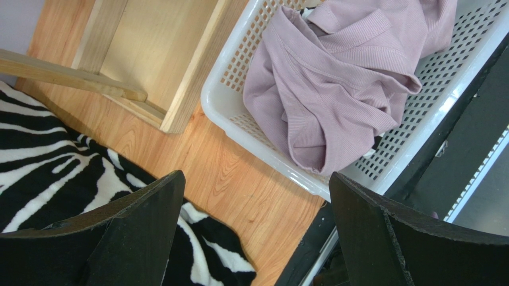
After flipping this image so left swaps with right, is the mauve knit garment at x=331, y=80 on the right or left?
left
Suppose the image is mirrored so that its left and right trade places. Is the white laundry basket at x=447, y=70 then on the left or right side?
left
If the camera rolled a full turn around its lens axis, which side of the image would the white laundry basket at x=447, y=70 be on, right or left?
right
